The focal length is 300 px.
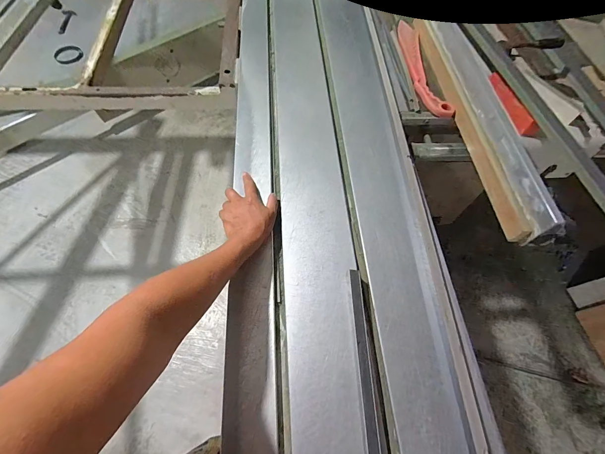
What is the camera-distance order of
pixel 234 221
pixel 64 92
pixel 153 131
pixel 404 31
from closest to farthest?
1. pixel 234 221
2. pixel 64 92
3. pixel 404 31
4. pixel 153 131

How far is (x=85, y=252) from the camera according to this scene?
52.40 inches

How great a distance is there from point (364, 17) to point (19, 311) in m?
1.599

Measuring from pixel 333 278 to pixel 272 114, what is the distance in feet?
1.313

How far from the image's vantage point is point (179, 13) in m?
2.009

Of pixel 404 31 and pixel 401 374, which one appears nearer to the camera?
pixel 401 374

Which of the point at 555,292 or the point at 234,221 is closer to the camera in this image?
the point at 234,221

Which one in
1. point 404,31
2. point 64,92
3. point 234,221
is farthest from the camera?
point 404,31

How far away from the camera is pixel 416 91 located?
2.334 ft

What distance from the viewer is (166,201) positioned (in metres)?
1.473

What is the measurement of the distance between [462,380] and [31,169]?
194.8 cm

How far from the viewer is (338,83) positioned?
732 millimetres

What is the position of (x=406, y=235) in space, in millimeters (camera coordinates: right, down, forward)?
(191, 16, 552)

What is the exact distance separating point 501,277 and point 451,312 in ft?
3.611

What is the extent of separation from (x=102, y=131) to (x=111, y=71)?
0.385 metres

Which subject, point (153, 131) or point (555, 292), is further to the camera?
point (153, 131)

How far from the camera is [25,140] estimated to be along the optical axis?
1428 mm

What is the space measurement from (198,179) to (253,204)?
1.127m

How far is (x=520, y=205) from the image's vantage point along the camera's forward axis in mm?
539

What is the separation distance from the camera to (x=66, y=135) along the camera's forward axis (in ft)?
4.999

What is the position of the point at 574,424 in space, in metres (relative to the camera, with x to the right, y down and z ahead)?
(1.008, 0.733, 1.119)

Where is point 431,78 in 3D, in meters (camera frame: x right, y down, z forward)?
(0.324, -0.374, 0.757)

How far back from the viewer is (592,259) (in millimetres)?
1286
